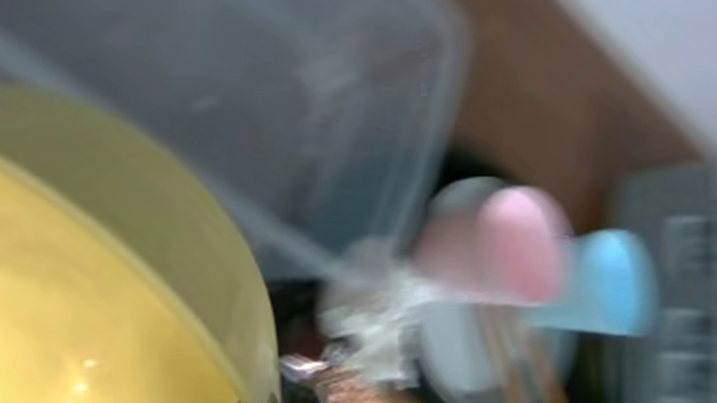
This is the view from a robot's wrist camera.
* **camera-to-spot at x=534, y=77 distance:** 60.7 cm
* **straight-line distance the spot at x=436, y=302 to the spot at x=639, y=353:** 23.3 cm
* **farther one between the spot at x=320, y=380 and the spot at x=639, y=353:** the spot at x=639, y=353
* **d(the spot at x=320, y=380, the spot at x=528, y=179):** 31.1 cm
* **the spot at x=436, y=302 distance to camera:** 45.0 cm
